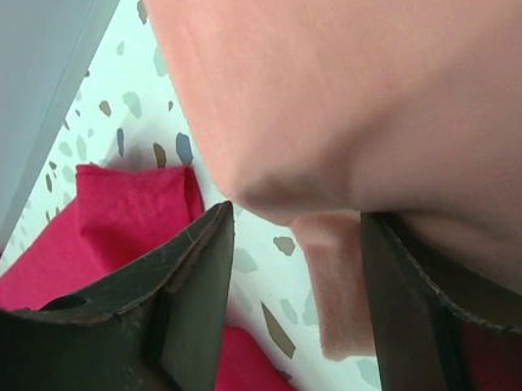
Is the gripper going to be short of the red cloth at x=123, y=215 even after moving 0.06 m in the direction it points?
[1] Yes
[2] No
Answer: [2]
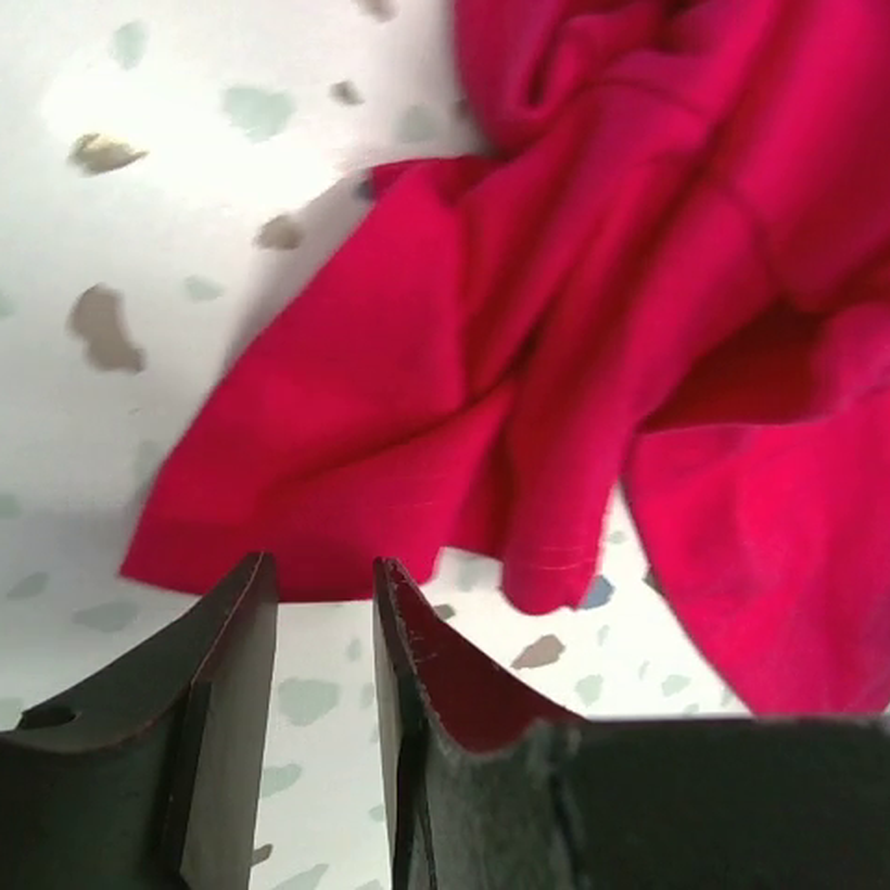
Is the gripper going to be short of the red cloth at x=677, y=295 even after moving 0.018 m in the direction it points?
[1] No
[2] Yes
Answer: [2]
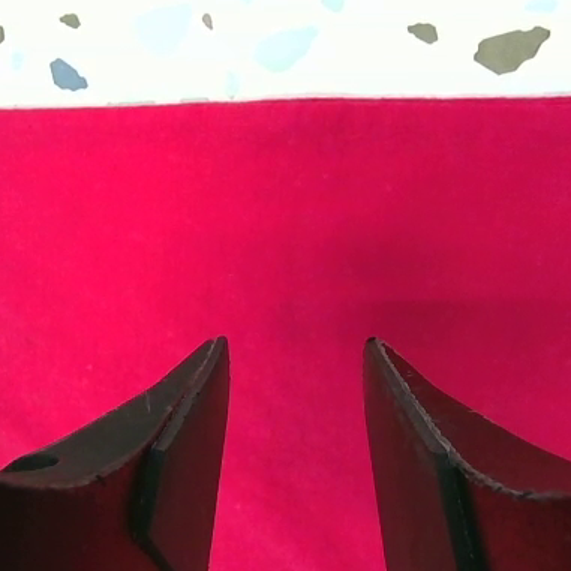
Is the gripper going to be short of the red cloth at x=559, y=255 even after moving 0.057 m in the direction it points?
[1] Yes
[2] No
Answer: [2]
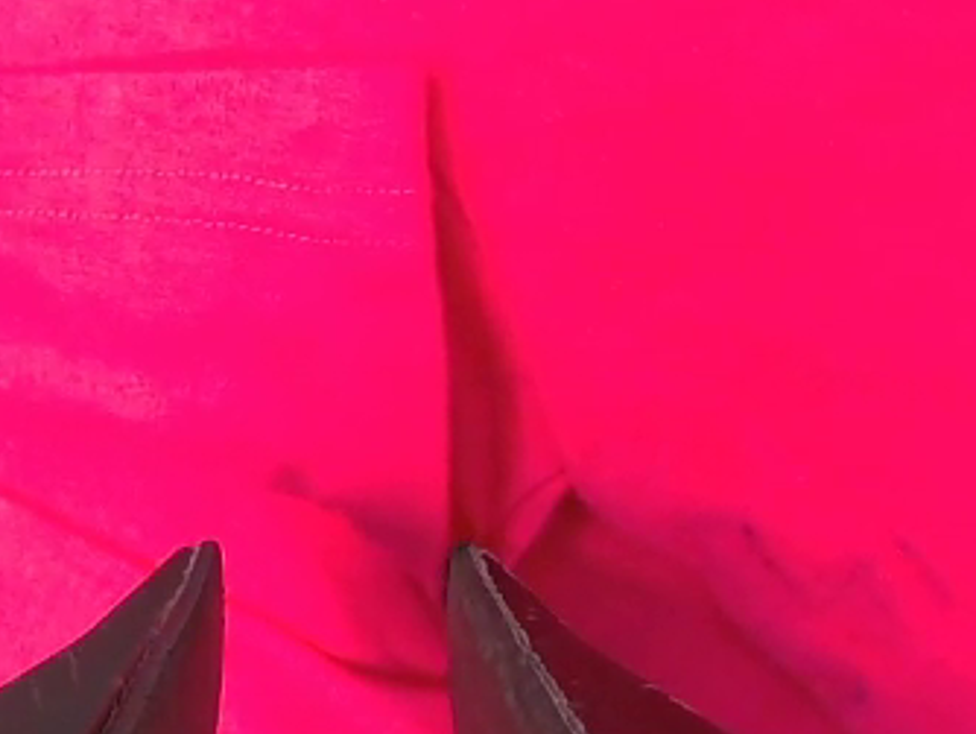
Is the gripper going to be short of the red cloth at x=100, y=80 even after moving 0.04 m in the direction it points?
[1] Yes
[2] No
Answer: [1]
